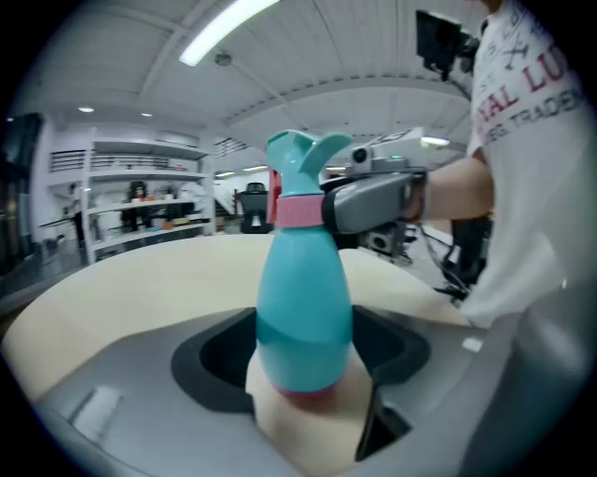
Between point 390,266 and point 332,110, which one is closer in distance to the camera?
point 390,266

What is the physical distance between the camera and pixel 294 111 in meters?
2.25

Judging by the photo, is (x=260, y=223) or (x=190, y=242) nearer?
(x=190, y=242)

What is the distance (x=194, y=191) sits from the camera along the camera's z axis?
186.3 cm

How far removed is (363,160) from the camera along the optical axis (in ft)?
0.46

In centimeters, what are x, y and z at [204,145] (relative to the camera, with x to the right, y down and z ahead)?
(-194.3, -187.6, 218.4)

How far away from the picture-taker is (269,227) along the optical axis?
2.15 meters

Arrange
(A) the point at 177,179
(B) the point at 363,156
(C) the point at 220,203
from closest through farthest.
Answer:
(B) the point at 363,156, (A) the point at 177,179, (C) the point at 220,203

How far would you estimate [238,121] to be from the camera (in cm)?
226.7

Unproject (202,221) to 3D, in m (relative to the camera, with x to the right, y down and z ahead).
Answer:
(-1.688, -0.304, 2.108)

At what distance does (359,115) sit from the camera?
2199 millimetres

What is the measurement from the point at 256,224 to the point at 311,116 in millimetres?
2573

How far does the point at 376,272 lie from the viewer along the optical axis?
1.030 ft

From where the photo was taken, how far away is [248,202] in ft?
6.43

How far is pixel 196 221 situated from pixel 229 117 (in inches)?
93.21

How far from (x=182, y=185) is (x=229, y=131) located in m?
1.89

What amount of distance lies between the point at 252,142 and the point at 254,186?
96.47 inches
